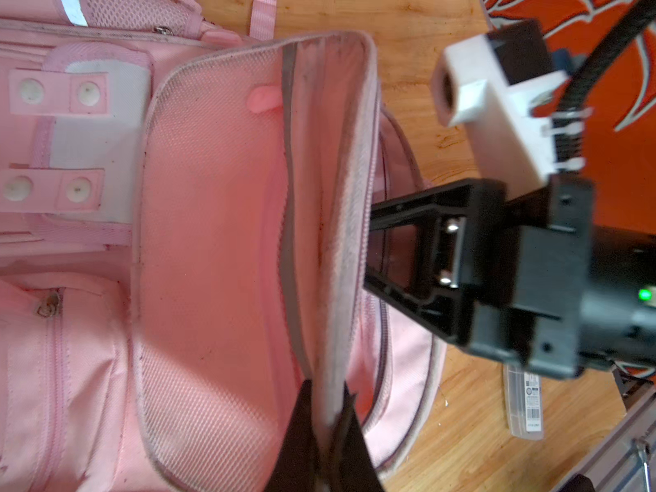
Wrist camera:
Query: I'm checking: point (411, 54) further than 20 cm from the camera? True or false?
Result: True.
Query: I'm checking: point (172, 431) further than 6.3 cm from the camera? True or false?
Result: True.
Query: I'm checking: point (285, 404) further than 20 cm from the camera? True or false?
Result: False.
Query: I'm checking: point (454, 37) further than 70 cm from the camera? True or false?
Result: False.
